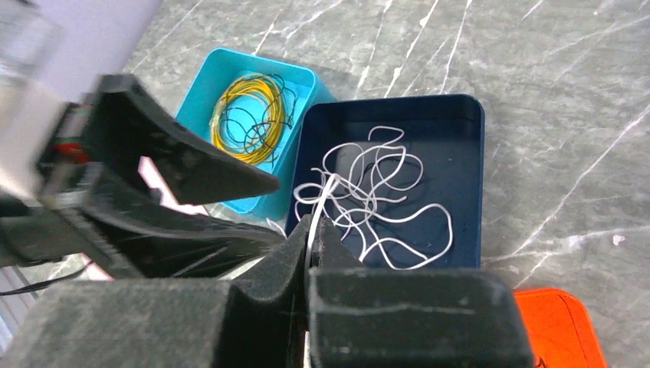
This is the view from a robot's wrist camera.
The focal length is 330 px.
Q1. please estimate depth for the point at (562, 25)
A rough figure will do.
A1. 14 in

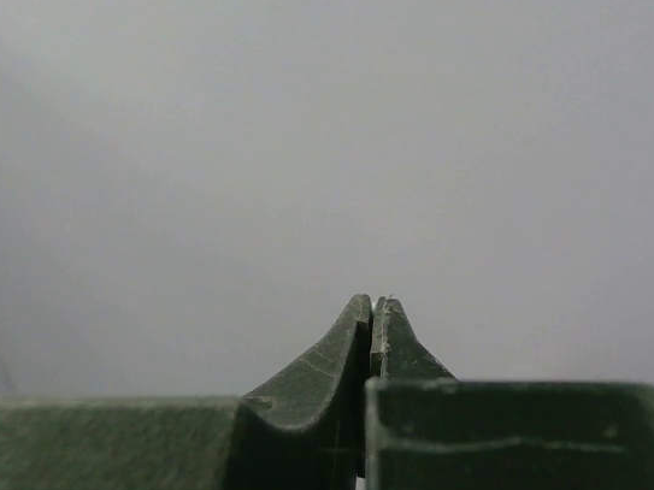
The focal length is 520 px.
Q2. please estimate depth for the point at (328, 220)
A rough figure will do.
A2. 27 in

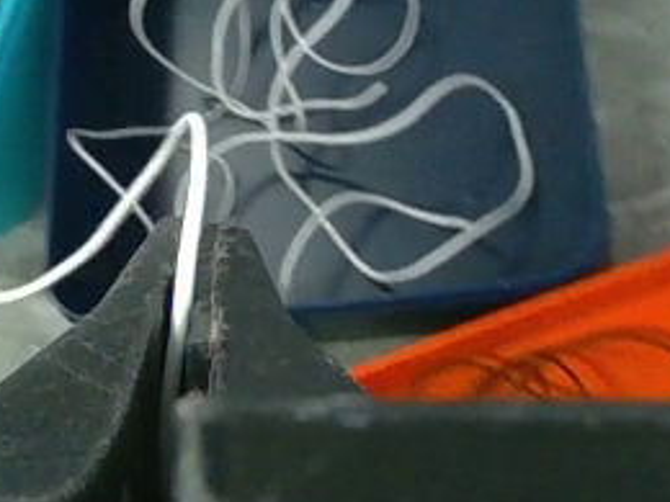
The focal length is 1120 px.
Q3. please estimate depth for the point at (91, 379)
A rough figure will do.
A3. 4 in

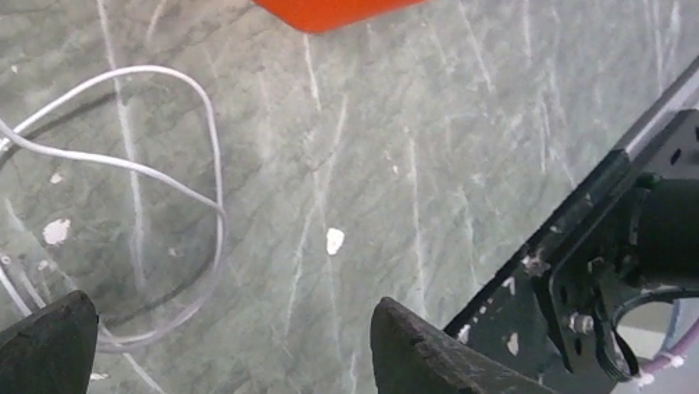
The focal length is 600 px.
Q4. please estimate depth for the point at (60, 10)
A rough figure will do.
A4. 6 in

